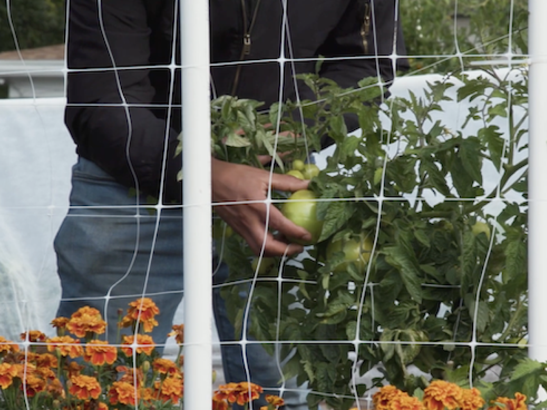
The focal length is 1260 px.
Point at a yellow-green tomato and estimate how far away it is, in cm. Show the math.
Location: (304, 214)
Endpoints: (295, 191), (315, 242)
Size in pixels = √((315 − 295)² + (242 − 191)²) = 55 px
Real size ≈ 6.7 cm
Depth = focal length × real size ÷ size in pixels = 1260 × 6.7 ÷ 55 = 153.5 cm
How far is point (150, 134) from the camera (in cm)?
184.4
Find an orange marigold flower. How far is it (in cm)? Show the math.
Location: (86, 322)
Endpoints: (66, 323), (105, 321)
Size in pixels = √((105 − 66)² + (323 − 321)²) = 39 px
Real size ≈ 5.0 cm
Depth = focal length × real size ÷ size in pixels = 1260 × 5.0 ÷ 39 = 161.5 cm
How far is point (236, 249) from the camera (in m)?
1.622
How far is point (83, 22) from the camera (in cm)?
184.3
